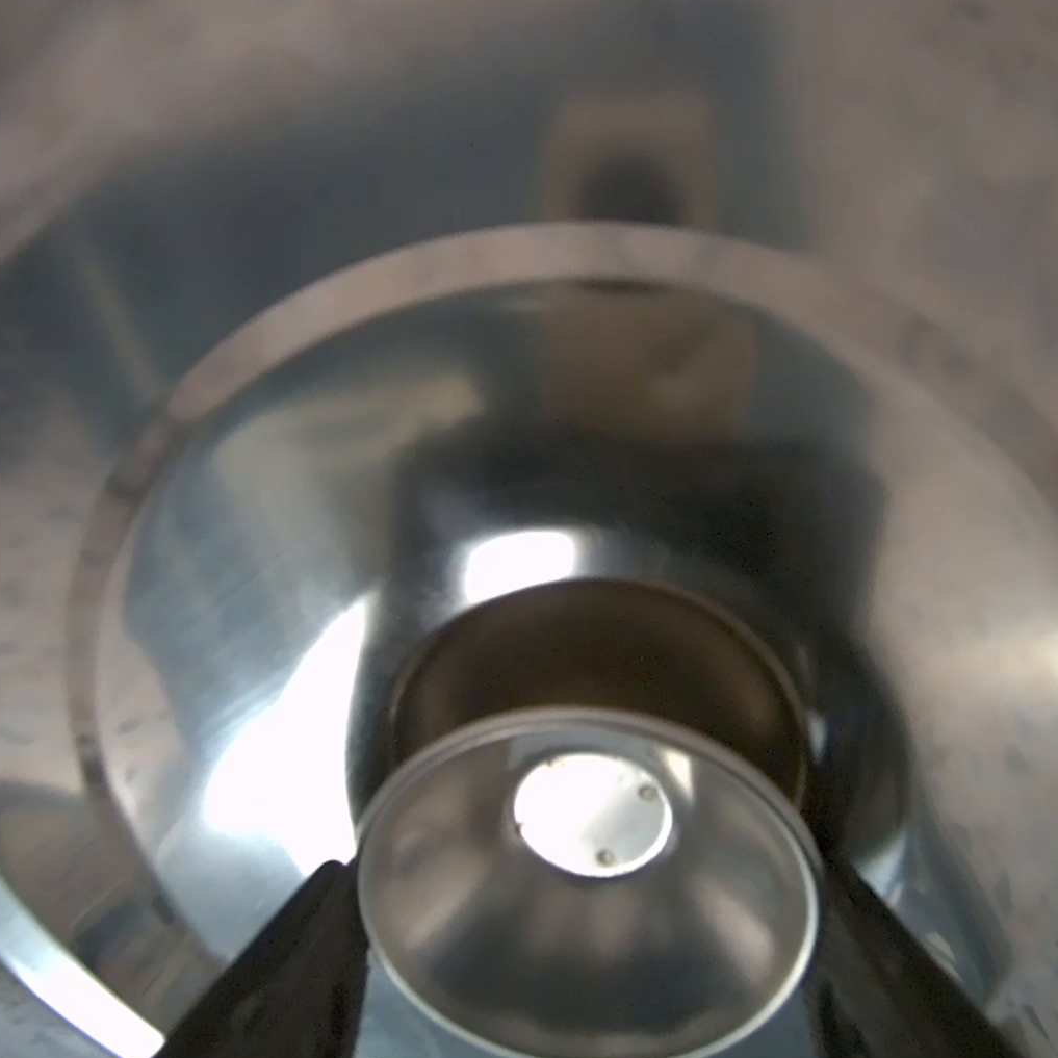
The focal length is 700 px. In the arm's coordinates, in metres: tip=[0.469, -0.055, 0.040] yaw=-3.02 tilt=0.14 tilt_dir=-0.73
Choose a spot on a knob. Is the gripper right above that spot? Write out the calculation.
Knob: pixel (586, 944)
Where the gripper would land: (591, 882)
Error right in the image ≈ -0.001 m
Error up in the image ≈ -0.008 m
Image right, in the arm's axes = (cos(yaw), sin(yaw)) = (cos(-3.02), sin(-3.02)) = (-0.993, -0.121)
Image up, in the arm's axes = (-sin(yaw), cos(yaw)) = (0.121, -0.993)
Move = error right × image right + error up × image up = -0.001 × (-0.993, -0.121) + (-0.008) × (0.121, -0.993) = (0.000, 0.008) m
Goal = tip + move = (0.469, -0.055) + (0.000, 0.008) = (0.469, -0.047) m
Length of the move = √(0.000² + 0.008²) = 0.008 m
Lined up (within 0.02 m)? 0.008 < 0.02, so yes
